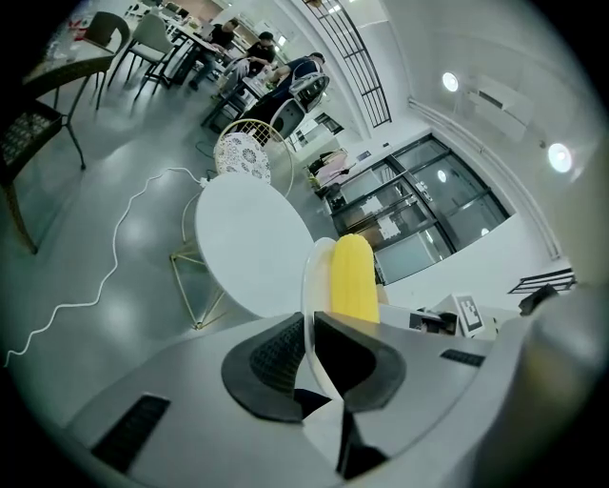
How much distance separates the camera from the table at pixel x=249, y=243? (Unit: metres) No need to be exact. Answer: 0.4 meters
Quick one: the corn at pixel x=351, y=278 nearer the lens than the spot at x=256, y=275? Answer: yes
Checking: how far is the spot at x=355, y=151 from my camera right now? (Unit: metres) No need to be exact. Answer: 4.5 meters
